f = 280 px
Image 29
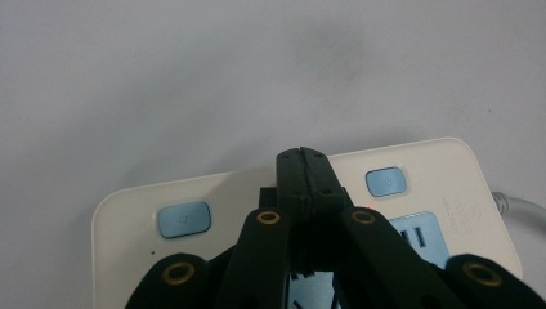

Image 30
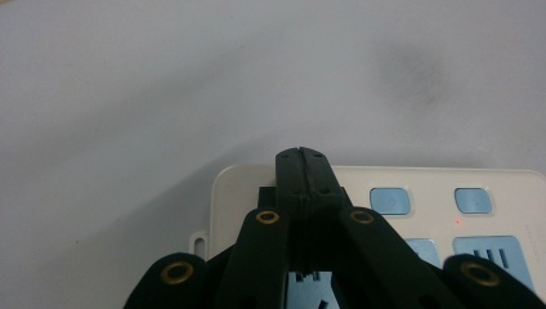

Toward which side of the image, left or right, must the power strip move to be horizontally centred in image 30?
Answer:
left
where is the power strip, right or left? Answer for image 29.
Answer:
right
